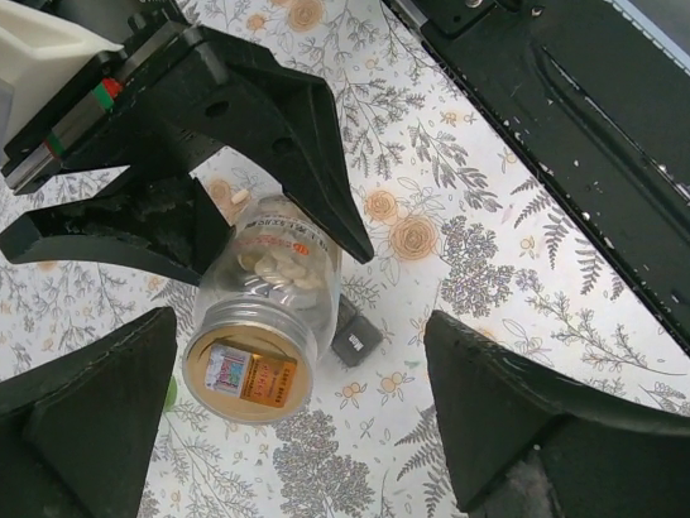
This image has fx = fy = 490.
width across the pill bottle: 5.1 centimeters
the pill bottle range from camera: 15.0 centimeters
